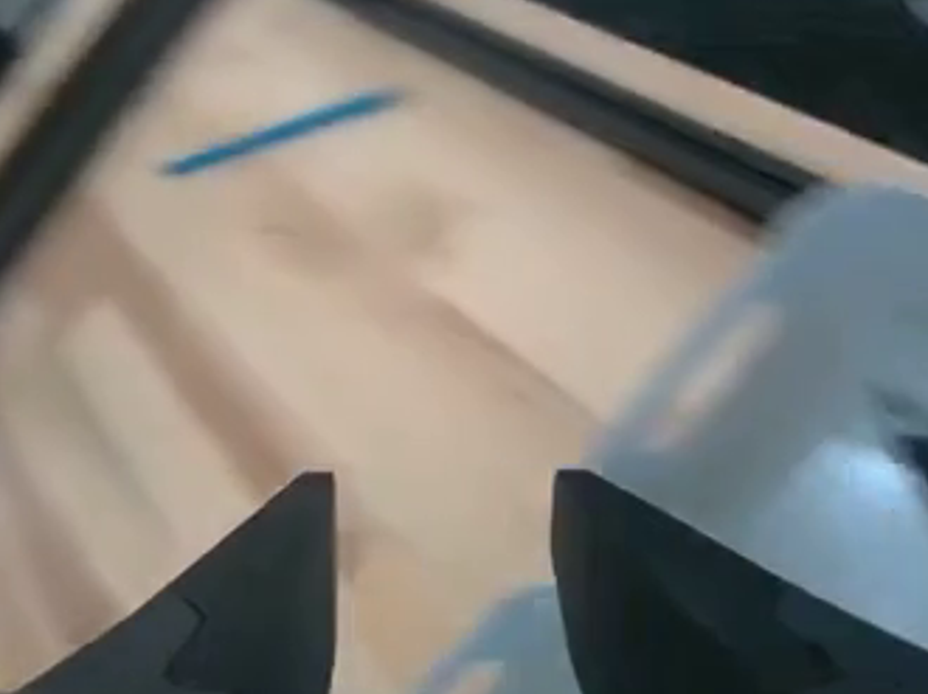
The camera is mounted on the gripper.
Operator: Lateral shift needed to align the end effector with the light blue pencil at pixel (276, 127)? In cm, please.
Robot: 5.8 cm left
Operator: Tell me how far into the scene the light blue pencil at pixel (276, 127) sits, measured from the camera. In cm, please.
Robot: 52.6 cm
